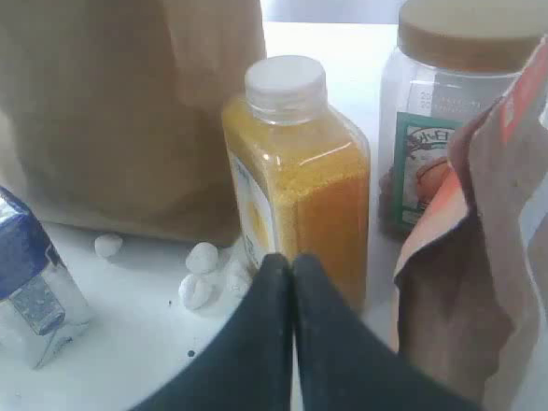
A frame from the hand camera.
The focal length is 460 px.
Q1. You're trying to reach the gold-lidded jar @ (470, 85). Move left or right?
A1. My answer: right.

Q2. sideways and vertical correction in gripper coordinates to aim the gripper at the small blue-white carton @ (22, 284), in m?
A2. Move 0.141 meters left and 0.074 meters down.

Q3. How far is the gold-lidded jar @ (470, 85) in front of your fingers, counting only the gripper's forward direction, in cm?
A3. Roughly 14.5 centimeters.

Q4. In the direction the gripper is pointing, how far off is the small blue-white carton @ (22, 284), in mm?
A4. Still 115 millimeters.

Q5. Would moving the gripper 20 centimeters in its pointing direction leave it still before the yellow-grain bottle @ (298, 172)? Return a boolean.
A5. false

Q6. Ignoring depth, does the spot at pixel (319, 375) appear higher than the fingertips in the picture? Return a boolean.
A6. False.

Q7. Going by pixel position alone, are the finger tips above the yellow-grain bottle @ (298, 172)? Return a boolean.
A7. False.

